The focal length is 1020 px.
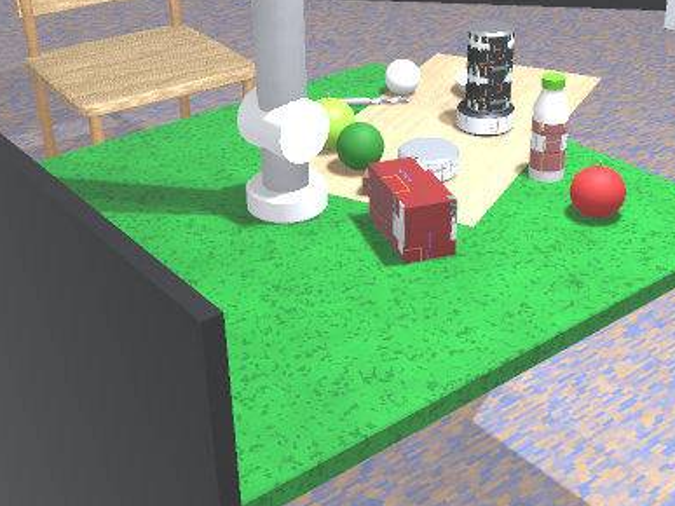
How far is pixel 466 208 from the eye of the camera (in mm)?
1313

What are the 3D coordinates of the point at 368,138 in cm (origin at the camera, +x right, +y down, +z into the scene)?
(4.3, -15.4, 137.6)

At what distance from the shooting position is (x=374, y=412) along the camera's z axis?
96.7 cm

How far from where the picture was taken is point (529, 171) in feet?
4.56

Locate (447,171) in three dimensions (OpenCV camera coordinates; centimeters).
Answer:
(14.8, -10.9, 137.0)

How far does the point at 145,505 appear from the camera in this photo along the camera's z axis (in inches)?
39.37

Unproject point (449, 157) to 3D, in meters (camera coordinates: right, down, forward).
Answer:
(0.150, -0.127, 1.366)

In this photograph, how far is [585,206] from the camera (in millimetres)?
1259

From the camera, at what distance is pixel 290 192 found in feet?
4.23

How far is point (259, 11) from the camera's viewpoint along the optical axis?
46.41 inches

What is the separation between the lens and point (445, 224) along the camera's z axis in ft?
3.89

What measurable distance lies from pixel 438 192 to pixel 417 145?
22.4 centimetres

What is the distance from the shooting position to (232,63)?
2.38 meters
